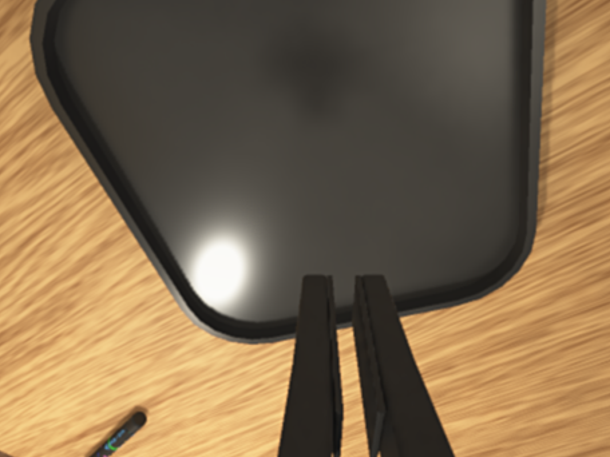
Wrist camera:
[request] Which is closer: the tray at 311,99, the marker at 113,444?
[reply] The tray.
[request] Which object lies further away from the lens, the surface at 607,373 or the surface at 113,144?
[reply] The surface at 607,373.
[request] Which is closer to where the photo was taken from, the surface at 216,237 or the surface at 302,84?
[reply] The surface at 302,84.
